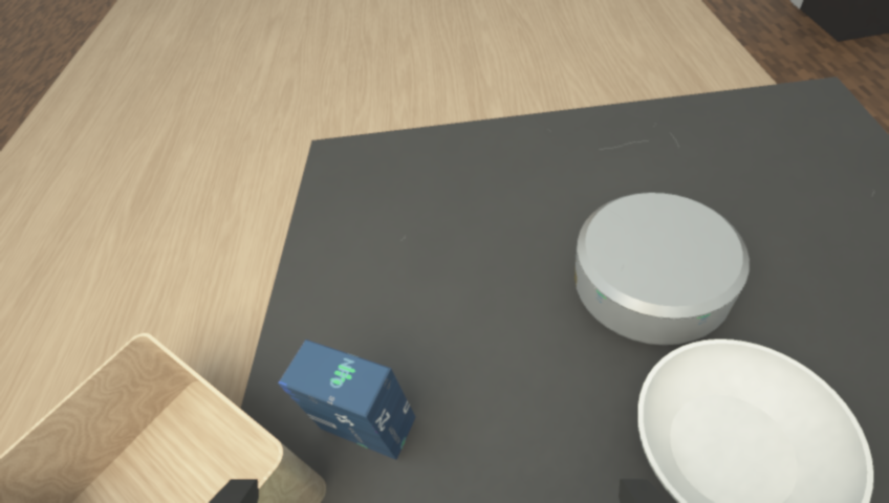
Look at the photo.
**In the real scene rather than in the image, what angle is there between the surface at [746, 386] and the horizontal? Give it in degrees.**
44

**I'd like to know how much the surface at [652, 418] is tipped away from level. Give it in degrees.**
52

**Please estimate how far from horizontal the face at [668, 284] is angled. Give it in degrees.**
0

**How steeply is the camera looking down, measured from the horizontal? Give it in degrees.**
50

